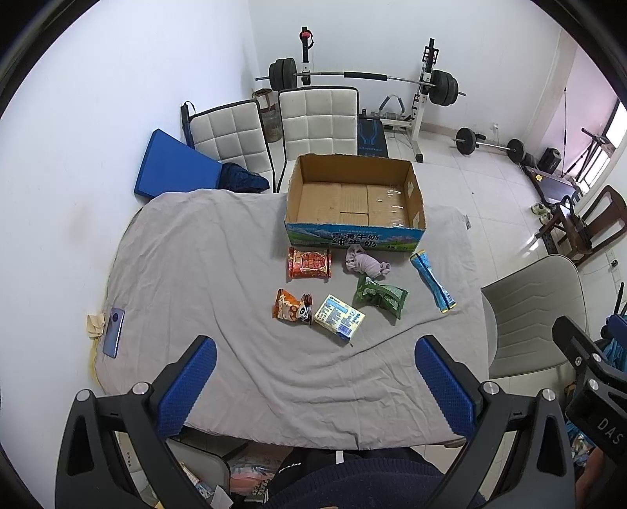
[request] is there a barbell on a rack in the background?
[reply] yes, by the back wall
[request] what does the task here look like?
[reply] probably packing small items into a cardboard box
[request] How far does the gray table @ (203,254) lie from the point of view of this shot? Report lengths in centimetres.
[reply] 64.5 cm
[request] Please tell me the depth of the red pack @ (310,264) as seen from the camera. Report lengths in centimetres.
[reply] 60.3 cm
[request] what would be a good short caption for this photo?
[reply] gripper view of a cloth-covered table in a home gym
